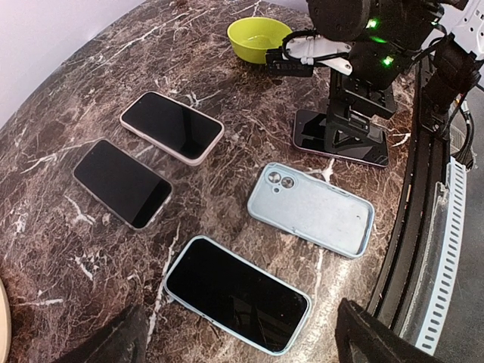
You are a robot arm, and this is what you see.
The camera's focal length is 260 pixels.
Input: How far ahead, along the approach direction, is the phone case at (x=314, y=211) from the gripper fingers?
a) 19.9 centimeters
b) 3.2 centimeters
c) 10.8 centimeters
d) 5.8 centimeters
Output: a) 19.9 centimeters
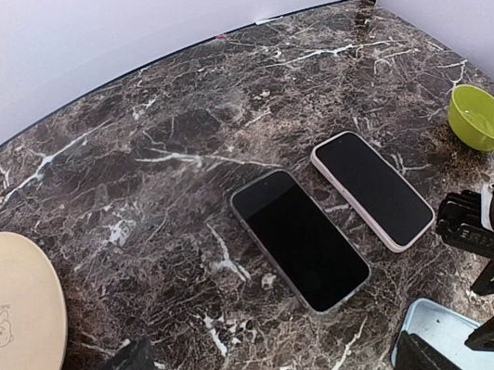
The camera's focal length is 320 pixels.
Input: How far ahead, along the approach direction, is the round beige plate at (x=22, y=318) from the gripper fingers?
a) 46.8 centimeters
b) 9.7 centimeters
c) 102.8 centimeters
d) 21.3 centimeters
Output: b) 9.7 centimeters
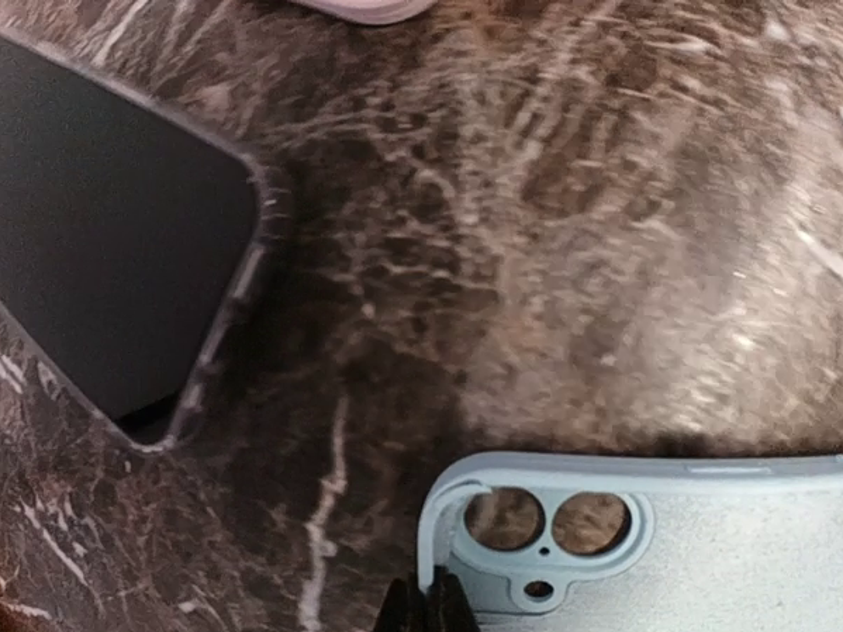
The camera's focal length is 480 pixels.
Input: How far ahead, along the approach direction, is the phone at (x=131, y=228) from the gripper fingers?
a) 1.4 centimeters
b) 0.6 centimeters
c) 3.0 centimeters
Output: c) 3.0 centimeters
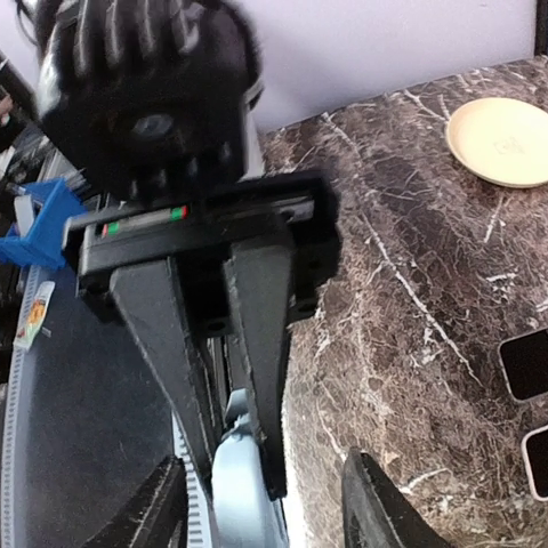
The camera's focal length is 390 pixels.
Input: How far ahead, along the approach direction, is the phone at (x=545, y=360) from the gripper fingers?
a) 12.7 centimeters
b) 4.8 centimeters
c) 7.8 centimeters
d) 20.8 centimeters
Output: d) 20.8 centimeters
